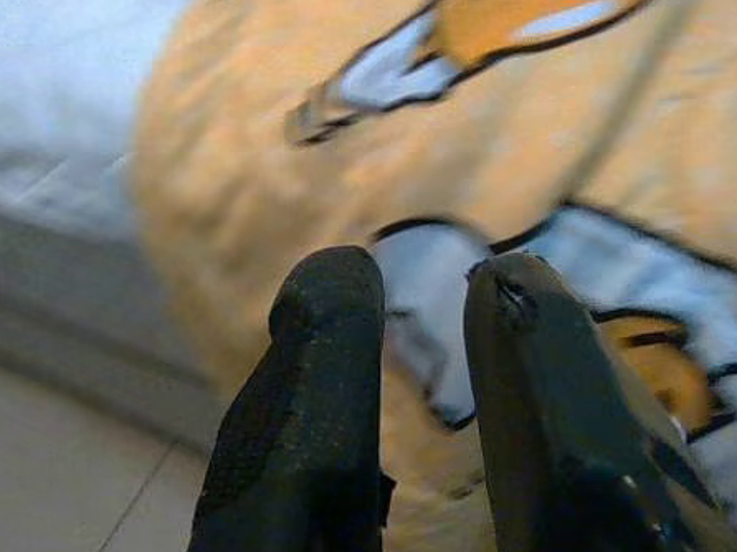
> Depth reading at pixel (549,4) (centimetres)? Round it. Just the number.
36
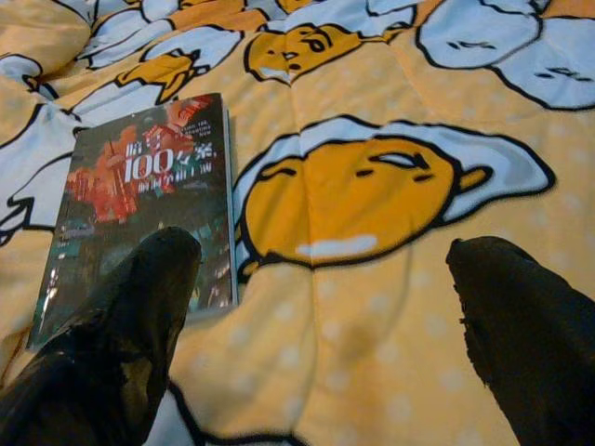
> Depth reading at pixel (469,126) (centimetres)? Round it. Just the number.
27
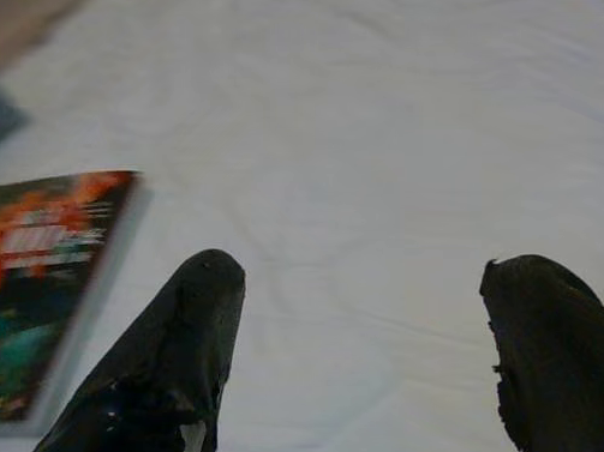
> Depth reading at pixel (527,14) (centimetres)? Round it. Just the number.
49
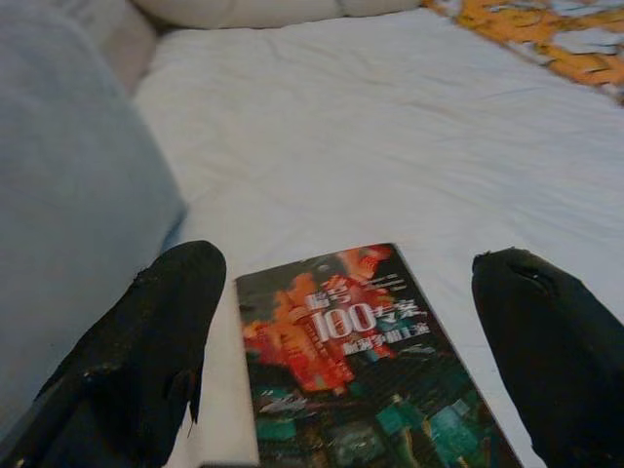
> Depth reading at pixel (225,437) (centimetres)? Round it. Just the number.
23
